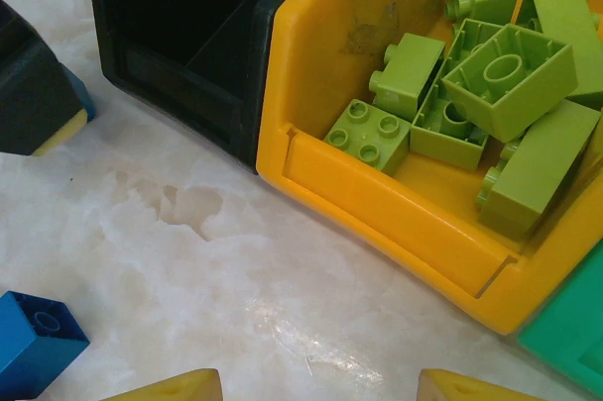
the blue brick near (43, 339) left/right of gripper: left
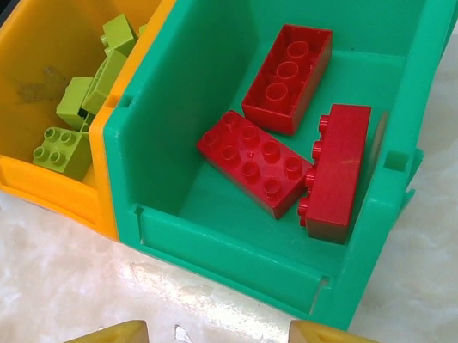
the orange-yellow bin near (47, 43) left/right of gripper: left
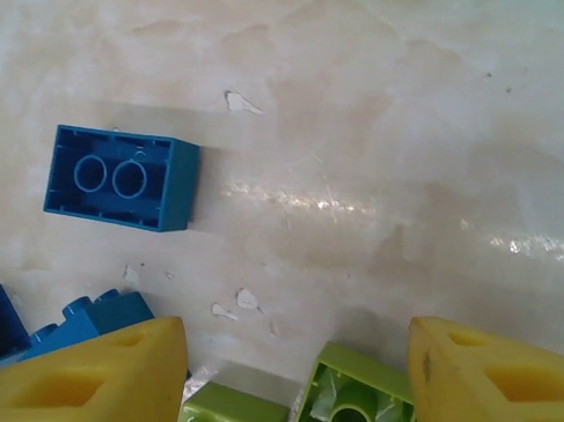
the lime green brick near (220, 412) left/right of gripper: left
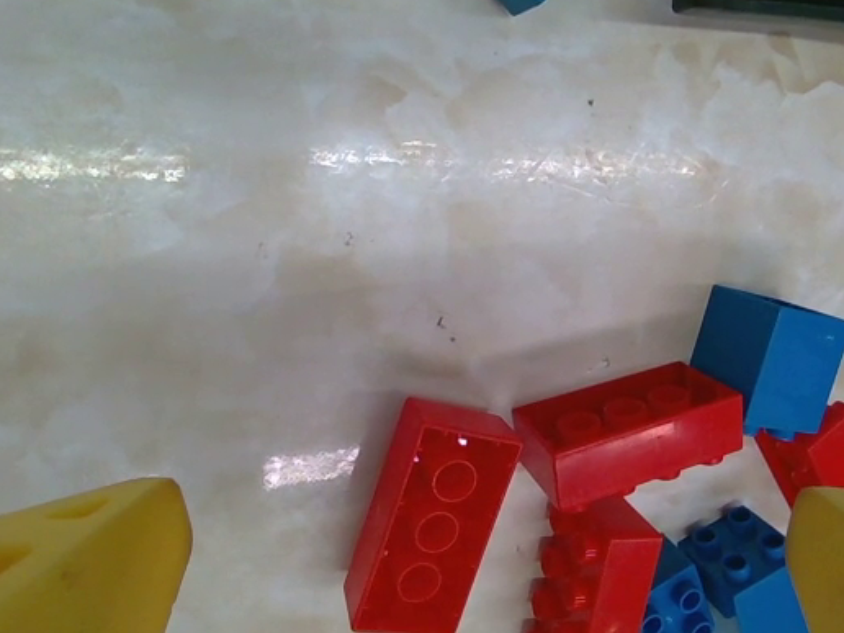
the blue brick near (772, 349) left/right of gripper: right
